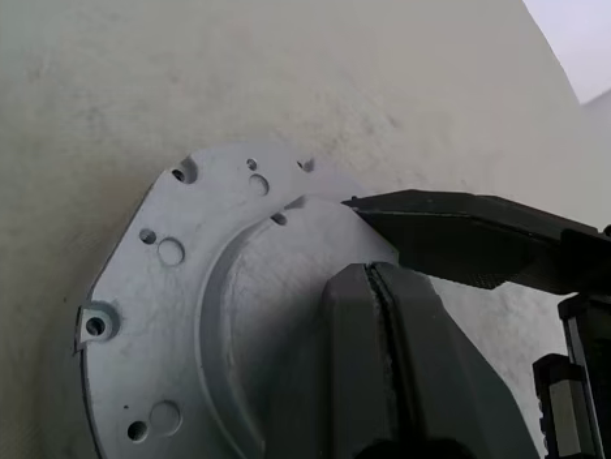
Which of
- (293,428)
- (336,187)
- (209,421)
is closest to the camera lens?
(293,428)

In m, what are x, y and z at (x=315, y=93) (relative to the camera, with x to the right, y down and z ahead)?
(0.004, -0.056, 0.210)

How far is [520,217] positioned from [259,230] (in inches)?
2.62

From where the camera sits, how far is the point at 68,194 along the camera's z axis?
12.2 cm

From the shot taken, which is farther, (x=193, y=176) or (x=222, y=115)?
(x=222, y=115)

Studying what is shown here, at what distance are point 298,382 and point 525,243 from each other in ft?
0.262

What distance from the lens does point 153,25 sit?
163 millimetres

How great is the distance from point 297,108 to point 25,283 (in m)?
0.120

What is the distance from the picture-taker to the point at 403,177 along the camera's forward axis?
0.227m

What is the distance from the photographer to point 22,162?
118 millimetres

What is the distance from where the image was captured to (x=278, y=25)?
0.688 ft

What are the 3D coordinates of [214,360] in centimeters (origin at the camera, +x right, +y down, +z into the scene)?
(-1.6, 2.3, 8.9)

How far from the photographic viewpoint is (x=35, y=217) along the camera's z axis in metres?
0.115

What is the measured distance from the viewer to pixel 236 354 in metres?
0.089

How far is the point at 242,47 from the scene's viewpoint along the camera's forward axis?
0.189m

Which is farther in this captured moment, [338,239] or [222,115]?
[222,115]

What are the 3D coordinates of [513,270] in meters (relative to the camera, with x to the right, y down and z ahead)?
(0.055, 0.011, 0.134)

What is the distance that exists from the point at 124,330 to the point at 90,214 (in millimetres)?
54

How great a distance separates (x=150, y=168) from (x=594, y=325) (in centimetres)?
12.7

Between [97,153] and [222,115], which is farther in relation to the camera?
[222,115]

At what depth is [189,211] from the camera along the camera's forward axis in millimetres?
102

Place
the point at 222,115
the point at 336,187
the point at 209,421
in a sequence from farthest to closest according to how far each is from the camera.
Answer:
the point at 222,115 > the point at 336,187 > the point at 209,421

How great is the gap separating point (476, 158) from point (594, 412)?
0.188 meters
